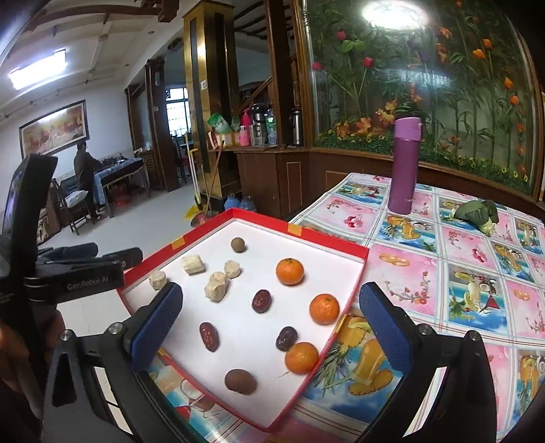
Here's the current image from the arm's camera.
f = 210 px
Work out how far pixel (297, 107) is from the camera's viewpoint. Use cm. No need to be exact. 148
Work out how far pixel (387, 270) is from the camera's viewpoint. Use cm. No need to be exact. 27
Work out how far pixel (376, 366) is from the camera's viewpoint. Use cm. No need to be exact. 15
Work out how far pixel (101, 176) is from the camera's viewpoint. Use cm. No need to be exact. 241
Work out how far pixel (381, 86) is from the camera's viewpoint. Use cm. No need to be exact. 99
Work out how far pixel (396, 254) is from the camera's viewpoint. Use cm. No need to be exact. 30
